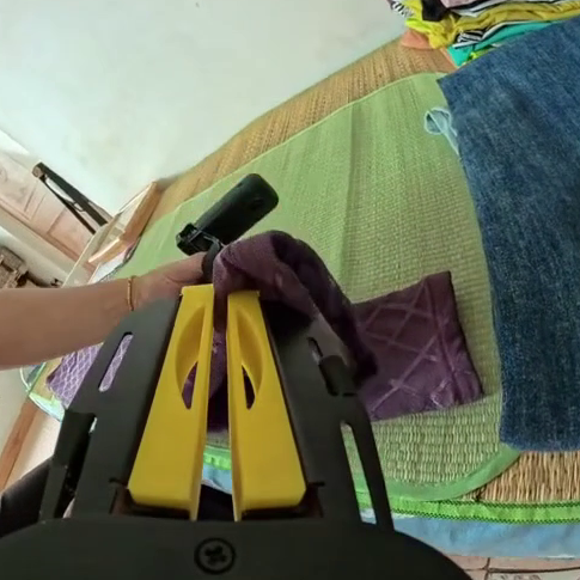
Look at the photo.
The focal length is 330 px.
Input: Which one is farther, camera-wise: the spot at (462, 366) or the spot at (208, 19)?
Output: spot at (208, 19)
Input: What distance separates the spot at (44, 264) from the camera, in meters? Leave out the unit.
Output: 3.5
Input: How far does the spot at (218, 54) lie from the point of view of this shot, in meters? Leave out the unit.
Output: 1.5
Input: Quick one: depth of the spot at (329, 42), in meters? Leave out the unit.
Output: 1.4
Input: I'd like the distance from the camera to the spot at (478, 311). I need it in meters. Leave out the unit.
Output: 0.5
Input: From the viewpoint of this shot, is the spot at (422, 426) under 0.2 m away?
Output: No
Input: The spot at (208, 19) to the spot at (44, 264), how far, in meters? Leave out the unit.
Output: 3.7
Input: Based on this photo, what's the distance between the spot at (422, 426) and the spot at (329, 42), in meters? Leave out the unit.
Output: 1.6
